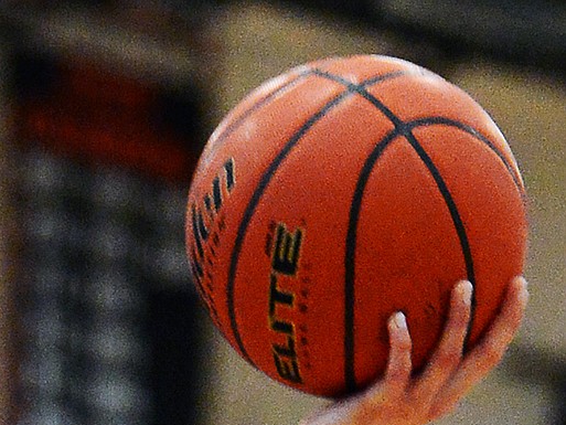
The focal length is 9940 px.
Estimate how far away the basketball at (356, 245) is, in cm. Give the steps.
Endpoints: (186, 226), (526, 226)
True size ≈ 22.2 cm
Size in pixels = 526 − 186 = 340 px
Depth = focal length × true size / size in pixels = 9940 × 22.2 / 340 = 649.0 cm
